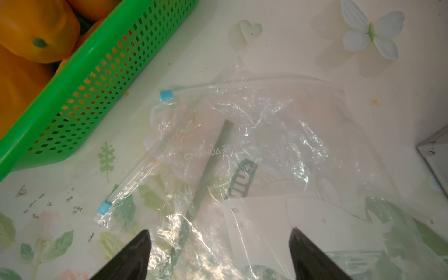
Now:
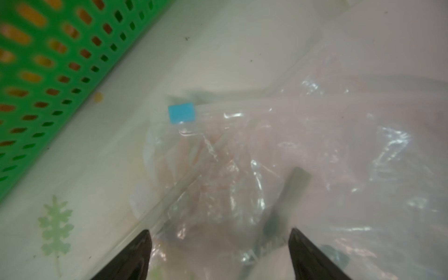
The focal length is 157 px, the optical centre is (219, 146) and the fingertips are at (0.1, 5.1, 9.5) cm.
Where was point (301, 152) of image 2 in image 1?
[227, 112]
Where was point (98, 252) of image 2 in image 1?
[128, 169]
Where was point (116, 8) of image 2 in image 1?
[133, 51]
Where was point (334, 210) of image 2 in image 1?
[246, 139]
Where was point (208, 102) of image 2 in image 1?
[179, 89]
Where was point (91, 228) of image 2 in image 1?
[124, 157]
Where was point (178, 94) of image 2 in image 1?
[166, 88]
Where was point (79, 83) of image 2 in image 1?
[118, 86]
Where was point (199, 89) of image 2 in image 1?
[176, 85]
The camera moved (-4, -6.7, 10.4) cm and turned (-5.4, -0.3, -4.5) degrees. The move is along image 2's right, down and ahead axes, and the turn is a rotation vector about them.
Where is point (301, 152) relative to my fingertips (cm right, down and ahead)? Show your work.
Same point in image 1: (227, 112)
Lens distortion: small
With the camera's turn undone = (227, 112) rotated by (5.4, 0.3, 4.5) degrees = (231, 97)
Shift in x = 231 - 301 = -70 px
Pixels from centre = 231 - 219 = 12 px
Depth = (focal length × move right - pixels from centre × move ahead) / shift = (157 × (-4) - 12 × 10.4) / (-70) = (-628 - 124.8) / (-70) = -752.8 / (-70) = 10.8 cm
Right of the camera = (x - centre x) × depth / focal length = (301 - 219) × 10.8 / 157 = 5.6 cm
Down from the camera = (y - centre y) × depth / focal length = (152 - 146) × 10.8 / 157 = 0.4 cm
Offset = (right, down, depth) - fingertips = (5.6, 0.4, 10.8) - (0.1, 5.1, 9.5) = (5.5, -4.7, 1.3) cm
Between the fingers? no
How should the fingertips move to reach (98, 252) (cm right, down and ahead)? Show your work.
Same point in image 1: (128, 169)
Lens distortion: small
With the camera's turn undone = (128, 169) rotated by (5.4, 0.3, 4.5) degrees = (129, 147)
Shift in y = 147 - 252 = -105 px
Pixels from centre = 147 - 146 = 1 px
Depth = (focal length × move down - pixels from centre × move ahead) / shift = (157 × (-6.7) - 1 × 10.4) / (-105) = (-1051.9 - 10.4) / (-105) = -1062.3 / (-105) = 10.1 cm
Right of the camera ≈ -7.9 cm
Down from the camera ≈ 6.4 cm
Offset = (right, down, depth) - fingertips = (-7.9, 6.4, 10.1) - (0.1, 5.1, 9.5) = (-8.0, 1.3, 0.6) cm
Between the fingers? no
